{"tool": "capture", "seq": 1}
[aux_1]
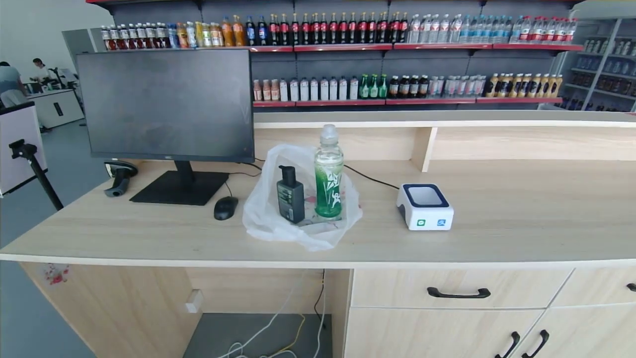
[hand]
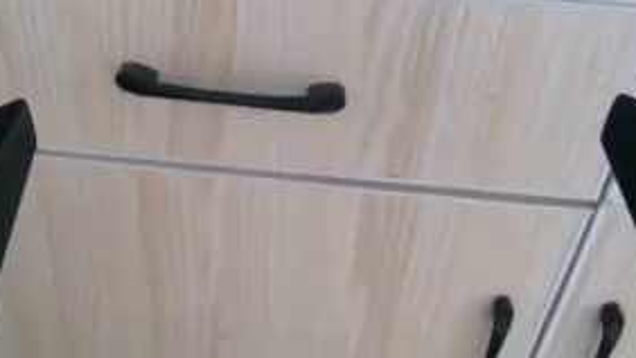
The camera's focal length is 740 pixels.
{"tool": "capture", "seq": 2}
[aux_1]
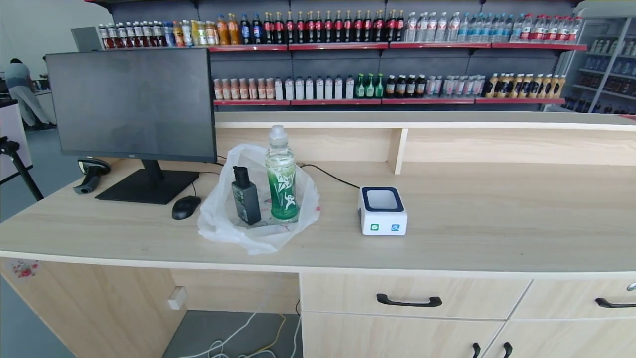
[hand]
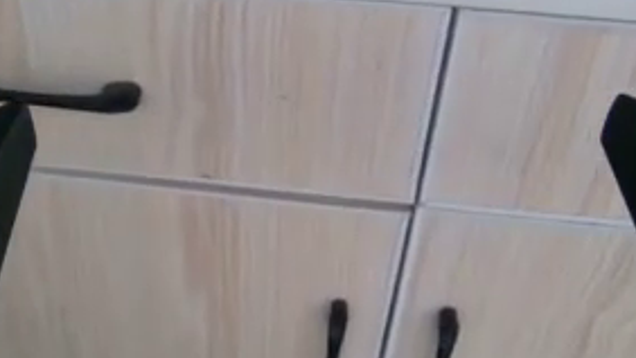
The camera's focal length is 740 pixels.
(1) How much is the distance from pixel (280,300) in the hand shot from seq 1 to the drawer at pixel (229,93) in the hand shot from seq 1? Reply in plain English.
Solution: The distance separating pixel (280,300) in the hand shot from seq 1 and the drawer at pixel (229,93) in the hand shot from seq 1 is roughly 185 mm.
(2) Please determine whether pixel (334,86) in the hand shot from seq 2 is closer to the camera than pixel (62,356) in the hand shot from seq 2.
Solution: Yes.
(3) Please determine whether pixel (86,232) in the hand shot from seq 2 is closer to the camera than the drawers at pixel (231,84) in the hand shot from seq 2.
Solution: No.
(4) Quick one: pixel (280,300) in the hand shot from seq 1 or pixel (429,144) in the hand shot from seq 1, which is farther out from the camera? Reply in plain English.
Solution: Comparing pixel (280,300) in the hand shot from seq 1 and pixel (429,144) in the hand shot from seq 1, the more distant object is pixel (280,300) in the hand shot from seq 1.
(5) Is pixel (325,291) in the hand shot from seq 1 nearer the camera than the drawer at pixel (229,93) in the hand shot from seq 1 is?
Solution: No.
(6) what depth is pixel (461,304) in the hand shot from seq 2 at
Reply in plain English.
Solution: Pixel (461,304) in the hand shot from seq 2 sits 508 mm from the camera.
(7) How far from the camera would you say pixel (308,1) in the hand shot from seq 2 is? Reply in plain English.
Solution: Pixel (308,1) in the hand shot from seq 2 is at a depth of 353 mm.
